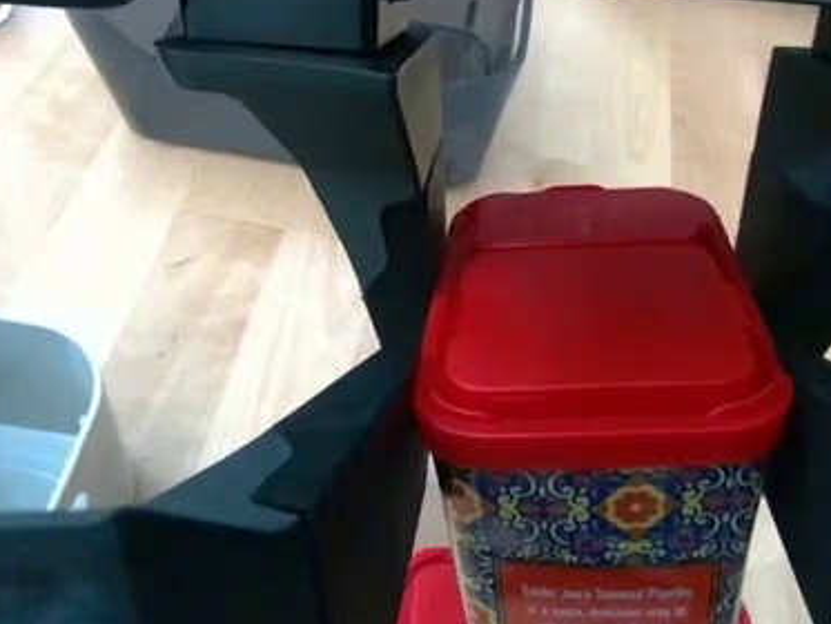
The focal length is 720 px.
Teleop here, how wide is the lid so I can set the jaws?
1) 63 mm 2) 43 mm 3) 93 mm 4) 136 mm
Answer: 2
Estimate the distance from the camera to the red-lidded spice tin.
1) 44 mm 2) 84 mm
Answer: 2
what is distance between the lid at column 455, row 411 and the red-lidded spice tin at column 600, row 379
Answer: 17 mm
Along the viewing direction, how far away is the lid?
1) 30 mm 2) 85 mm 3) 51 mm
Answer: 2
